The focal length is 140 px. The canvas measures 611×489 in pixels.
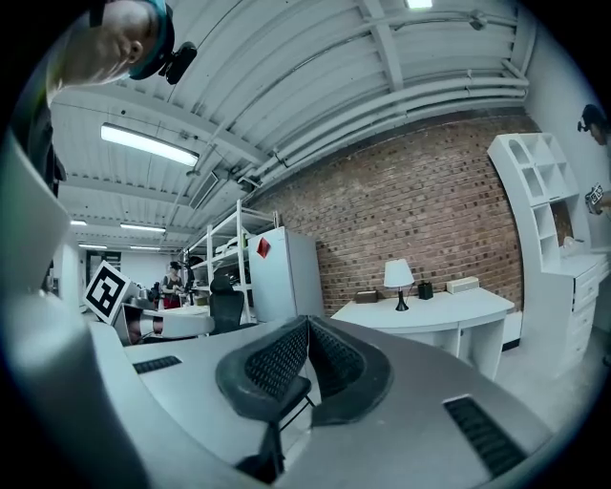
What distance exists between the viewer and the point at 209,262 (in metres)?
1.921

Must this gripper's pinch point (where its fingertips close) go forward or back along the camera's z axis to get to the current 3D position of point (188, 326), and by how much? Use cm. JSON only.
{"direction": "forward", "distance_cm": 4.1}

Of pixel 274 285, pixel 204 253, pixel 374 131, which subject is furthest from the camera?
pixel 204 253

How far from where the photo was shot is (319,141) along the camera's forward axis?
1.459 meters

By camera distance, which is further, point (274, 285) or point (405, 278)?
point (274, 285)

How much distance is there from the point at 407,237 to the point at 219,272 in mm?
2392

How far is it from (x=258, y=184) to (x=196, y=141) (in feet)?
3.557

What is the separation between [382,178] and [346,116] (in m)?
0.742

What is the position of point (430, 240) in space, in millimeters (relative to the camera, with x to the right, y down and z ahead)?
(1114, -44, 1077)

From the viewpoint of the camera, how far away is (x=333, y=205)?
162.7 centimetres

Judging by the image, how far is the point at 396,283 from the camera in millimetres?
858

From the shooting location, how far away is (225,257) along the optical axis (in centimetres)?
165.2

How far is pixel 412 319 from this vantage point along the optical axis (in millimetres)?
702

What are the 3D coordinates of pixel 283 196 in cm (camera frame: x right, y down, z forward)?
(-36.6, -73.0, 207.1)

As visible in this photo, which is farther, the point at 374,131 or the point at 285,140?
the point at 285,140

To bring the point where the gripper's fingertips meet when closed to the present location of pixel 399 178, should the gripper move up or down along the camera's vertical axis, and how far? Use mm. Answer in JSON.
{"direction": "up", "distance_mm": 735}

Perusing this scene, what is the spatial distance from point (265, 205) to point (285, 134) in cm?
111.9

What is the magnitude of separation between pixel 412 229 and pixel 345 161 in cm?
109.5

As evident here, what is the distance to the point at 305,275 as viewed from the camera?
1353 millimetres

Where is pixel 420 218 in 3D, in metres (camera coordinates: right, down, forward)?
(1.056, -0.251, 1.132)

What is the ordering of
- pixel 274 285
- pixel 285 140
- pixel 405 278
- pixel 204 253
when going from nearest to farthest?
pixel 405 278 < pixel 274 285 < pixel 285 140 < pixel 204 253

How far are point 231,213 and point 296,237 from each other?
7.241 ft

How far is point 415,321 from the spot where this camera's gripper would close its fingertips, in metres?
0.940

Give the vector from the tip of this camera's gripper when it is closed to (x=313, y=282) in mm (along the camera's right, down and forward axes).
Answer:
(70, 331, 1348)

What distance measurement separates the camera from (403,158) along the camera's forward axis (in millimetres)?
1214

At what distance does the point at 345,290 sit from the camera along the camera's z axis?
1486 millimetres
